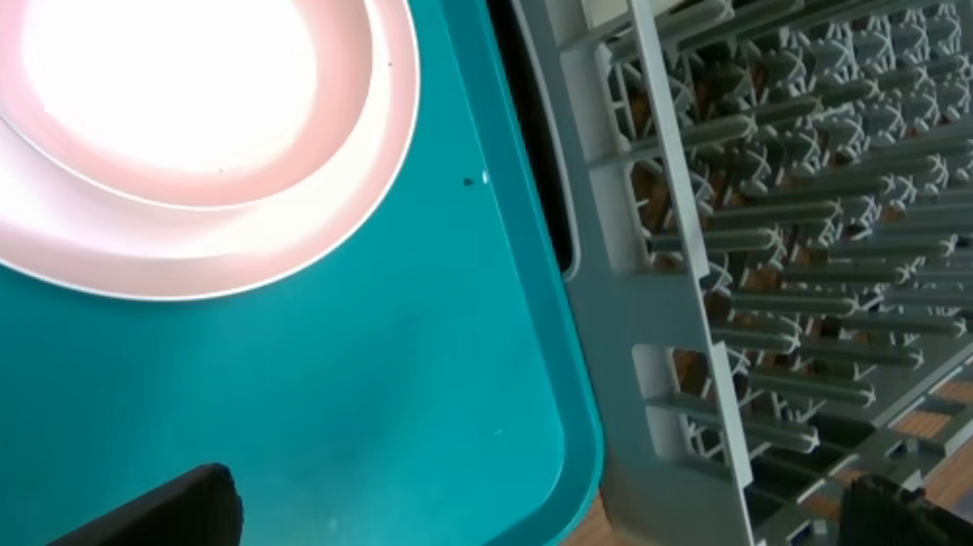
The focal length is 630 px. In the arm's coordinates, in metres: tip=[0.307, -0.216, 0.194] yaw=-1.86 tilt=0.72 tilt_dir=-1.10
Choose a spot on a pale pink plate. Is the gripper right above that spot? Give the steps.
Pale pink plate: pixel (111, 244)
Spot straight below the gripper: (283, 358)
Gap right in the picture ≈ -0.061 m
Gap up in the picture ≈ 0.046 m
Picture right, in the arm's axes = (cos(yaw), sin(yaw)) = (cos(-1.86), sin(-1.86)) = (-0.285, -0.958)
Picture up, in the arm's axes = (-sin(yaw), cos(yaw)) = (0.958, -0.285)
Move = gap right · picture right + gap up · picture up = -0.061 · (-0.285, -0.958) + 0.046 · (0.958, -0.285) = (0.061, 0.045) m
New position = tip + move = (0.307, -0.216) + (0.061, 0.045) = (0.368, -0.171) m
Length of the move = √(0.061² + 0.045²) = 0.076 m
Lined up (within 0.02 m)? 0.076 ≥ 0.02, so no
